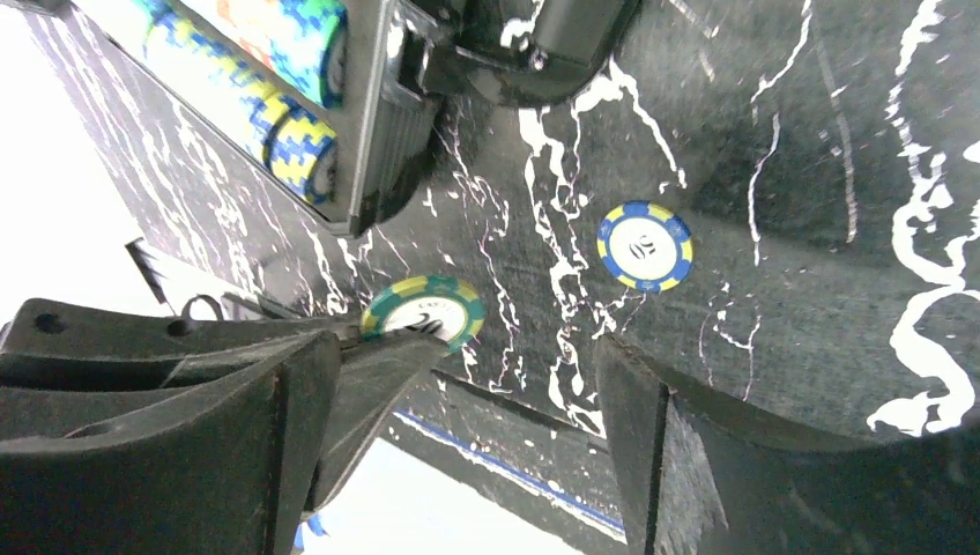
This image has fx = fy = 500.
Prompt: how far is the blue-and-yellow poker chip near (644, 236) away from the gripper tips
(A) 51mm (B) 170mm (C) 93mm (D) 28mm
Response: (C)

